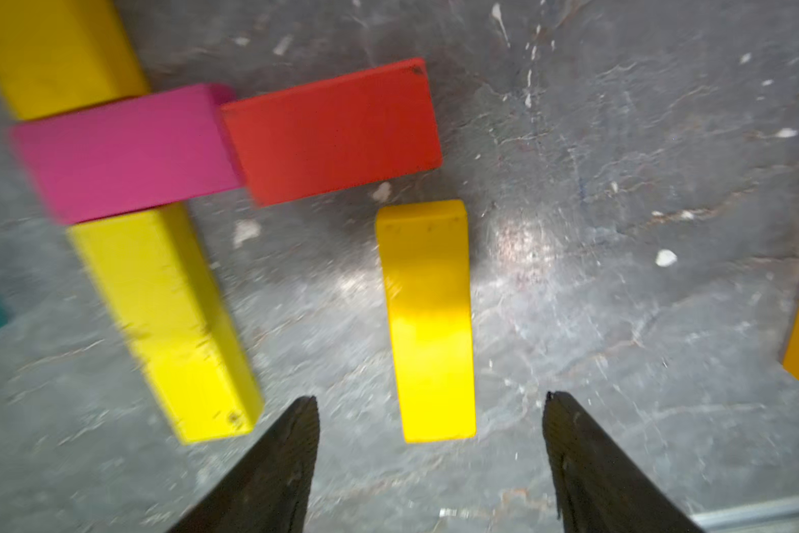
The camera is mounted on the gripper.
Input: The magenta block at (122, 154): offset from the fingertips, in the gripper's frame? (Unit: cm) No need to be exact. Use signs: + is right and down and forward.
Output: (-9, -6, 3)
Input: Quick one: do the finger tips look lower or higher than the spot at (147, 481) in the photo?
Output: higher
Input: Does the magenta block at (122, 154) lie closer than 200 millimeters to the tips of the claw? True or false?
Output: true
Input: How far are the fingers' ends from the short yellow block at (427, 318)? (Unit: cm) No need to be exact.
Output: 3
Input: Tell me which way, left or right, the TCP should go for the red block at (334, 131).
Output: left
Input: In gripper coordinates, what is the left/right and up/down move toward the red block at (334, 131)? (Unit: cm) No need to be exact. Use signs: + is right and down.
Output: (-3, -7)
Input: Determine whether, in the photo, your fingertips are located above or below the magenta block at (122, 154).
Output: below
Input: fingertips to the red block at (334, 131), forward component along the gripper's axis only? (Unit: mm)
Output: 38
